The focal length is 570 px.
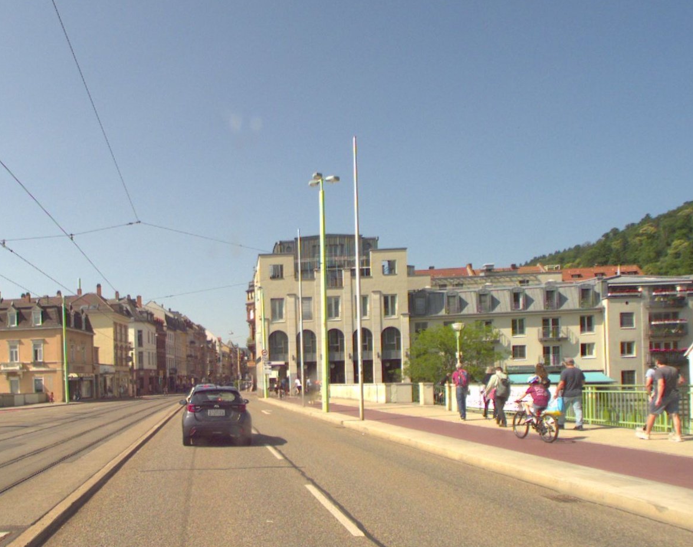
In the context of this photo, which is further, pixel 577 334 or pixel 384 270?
pixel 384 270

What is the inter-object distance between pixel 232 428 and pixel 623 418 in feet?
31.2

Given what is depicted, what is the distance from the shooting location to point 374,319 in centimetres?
6094

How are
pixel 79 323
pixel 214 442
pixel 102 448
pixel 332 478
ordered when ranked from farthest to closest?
pixel 79 323, pixel 214 442, pixel 102 448, pixel 332 478

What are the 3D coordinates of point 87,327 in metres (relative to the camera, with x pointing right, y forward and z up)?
(-31.46, 65.11, -5.90)

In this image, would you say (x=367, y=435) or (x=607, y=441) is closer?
(x=607, y=441)

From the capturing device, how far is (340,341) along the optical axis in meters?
60.3

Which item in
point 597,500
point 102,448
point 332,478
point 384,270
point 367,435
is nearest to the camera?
point 597,500

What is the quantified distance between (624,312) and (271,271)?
34484 mm

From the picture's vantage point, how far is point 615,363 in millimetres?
62556

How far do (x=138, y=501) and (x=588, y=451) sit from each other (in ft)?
26.6

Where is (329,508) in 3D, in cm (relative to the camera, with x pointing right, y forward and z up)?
(-19, 674, -278)

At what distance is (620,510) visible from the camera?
7269mm

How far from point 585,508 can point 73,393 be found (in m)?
62.7

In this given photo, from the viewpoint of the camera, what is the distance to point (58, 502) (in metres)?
6.00

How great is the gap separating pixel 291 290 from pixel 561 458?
50.6m

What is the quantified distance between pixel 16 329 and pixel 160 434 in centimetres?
4847

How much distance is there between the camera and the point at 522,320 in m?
63.9

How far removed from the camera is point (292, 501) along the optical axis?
7109 millimetres

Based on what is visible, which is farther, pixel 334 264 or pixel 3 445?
pixel 334 264

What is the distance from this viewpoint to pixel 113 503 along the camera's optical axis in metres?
6.55

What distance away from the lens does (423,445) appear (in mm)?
13219

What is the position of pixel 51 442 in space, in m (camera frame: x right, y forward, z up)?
(-7.83, 13.58, -4.33)
